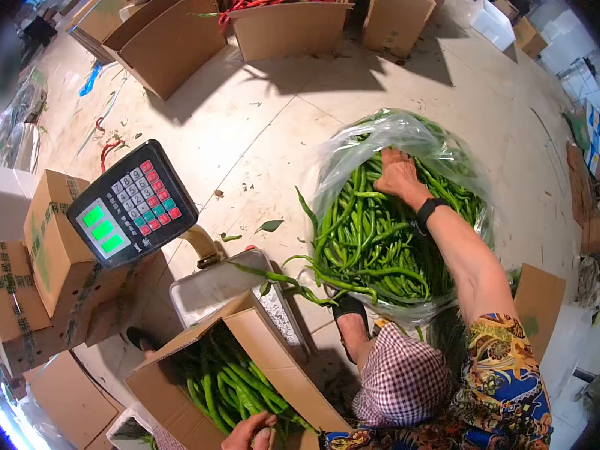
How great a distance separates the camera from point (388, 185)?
1.365ft

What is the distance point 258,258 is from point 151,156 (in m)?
0.352

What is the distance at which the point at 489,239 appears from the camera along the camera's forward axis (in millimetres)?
427

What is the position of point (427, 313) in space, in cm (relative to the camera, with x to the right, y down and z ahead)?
(34.9, 23.9, 52.6)

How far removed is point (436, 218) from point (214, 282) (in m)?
0.507

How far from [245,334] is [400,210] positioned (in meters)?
0.396

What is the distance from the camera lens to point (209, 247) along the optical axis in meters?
0.584

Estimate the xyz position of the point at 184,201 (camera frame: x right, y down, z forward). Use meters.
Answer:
(-0.173, -0.035, 0.314)

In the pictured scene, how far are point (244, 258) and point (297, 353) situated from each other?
27.5cm

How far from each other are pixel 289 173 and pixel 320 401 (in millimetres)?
565

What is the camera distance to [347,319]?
573mm

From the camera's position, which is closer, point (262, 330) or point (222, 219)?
point (262, 330)

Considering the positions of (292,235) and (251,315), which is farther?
(292,235)

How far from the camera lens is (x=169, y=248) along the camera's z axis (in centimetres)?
63.7

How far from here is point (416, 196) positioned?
1.200 ft

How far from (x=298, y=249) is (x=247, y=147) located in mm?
338

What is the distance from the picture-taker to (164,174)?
0.934 feet

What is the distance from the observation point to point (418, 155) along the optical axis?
0.476 metres

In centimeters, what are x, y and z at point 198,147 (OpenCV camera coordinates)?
(-32.0, -24.7, 65.2)

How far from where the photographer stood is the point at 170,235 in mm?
332
